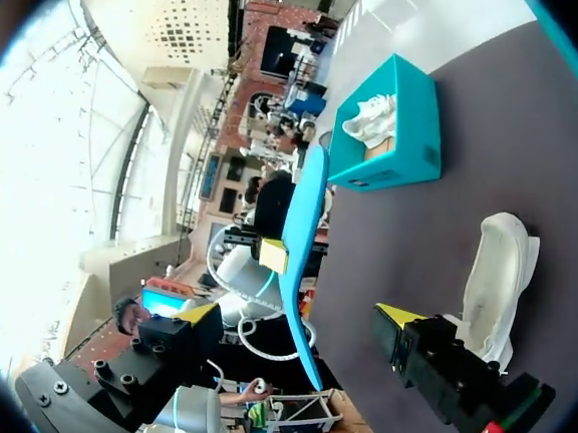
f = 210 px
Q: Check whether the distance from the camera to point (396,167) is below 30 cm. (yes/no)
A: No.
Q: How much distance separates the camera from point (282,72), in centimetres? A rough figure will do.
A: 595
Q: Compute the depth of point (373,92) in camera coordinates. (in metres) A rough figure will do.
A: 0.53
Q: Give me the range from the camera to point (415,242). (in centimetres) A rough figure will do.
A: 41
